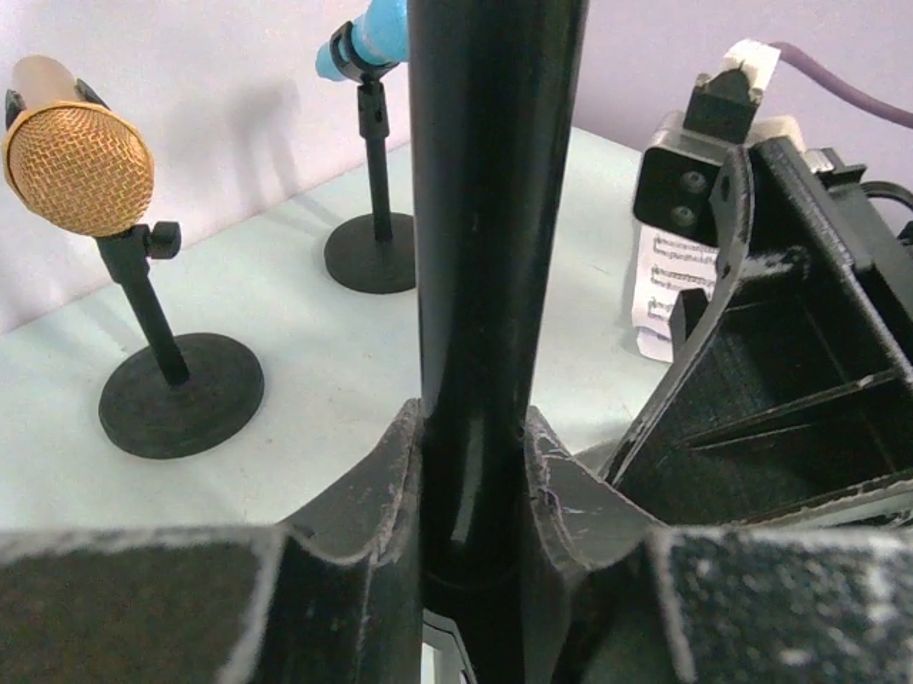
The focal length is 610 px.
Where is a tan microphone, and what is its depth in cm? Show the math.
Location: (76, 156)
Opposite edges: (24, 203), (106, 108)
Size in the image = √((106 - 24)² + (203 - 108)²) = 125 px
True size ≈ 4.7 cm
Distance from the camera = focal length · true size / size in the image = 610 · 4.7 / 125 = 22.9 cm
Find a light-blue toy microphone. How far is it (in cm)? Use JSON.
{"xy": [378, 27], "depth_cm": 38.0}
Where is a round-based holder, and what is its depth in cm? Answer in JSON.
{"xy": [164, 421], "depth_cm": 42.2}
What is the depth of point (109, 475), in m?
0.407
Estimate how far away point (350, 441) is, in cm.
43.7
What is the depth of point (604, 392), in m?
0.480
